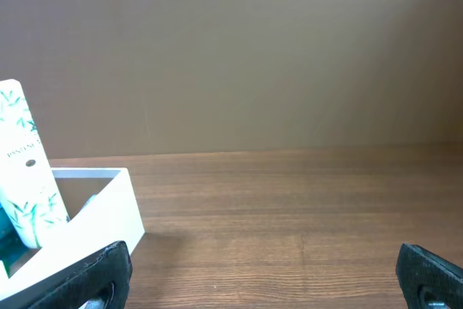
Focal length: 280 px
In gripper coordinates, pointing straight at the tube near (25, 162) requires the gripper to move down.
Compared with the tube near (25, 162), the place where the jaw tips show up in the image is lower.
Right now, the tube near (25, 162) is 0.333 meters from the gripper tips.
